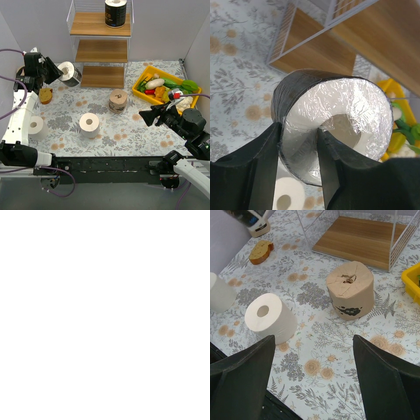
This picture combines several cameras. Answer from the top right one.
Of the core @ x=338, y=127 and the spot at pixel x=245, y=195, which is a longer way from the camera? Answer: the core @ x=338, y=127
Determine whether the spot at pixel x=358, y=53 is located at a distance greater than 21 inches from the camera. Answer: no
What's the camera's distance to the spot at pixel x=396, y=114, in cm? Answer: about 67.1 centimetres
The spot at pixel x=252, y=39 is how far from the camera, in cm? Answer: about 41.6 centimetres
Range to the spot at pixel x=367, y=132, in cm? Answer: about 14.4 centimetres
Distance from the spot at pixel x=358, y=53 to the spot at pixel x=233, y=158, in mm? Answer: about 255 millimetres
